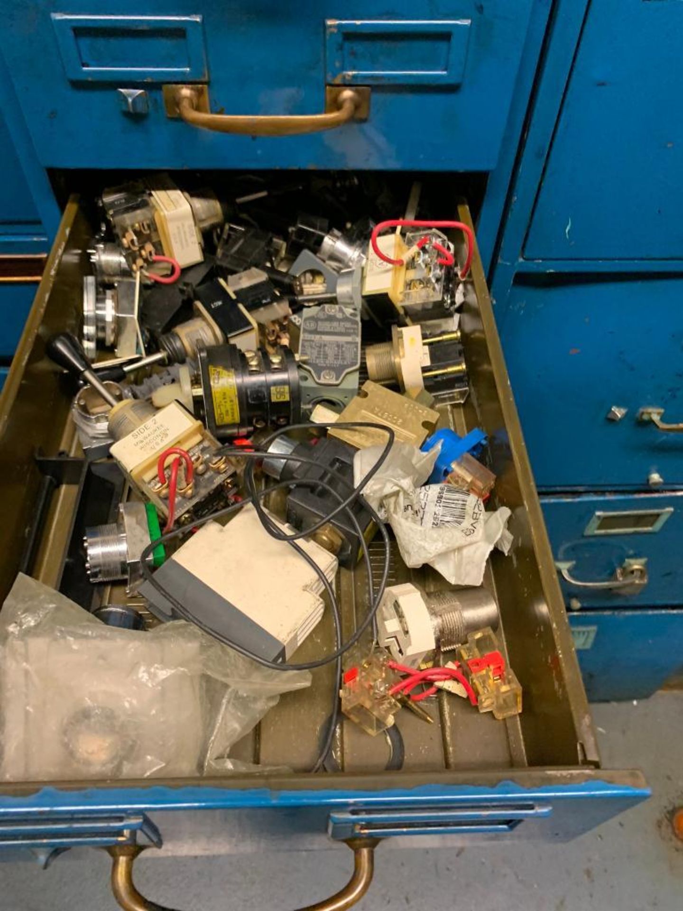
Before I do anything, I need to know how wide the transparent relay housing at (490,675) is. Somewhere near 0.024 meters.
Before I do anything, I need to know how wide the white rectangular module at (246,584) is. Somewhere near 0.082 meters.
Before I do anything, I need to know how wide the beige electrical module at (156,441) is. Somewhere near 0.060 meters.
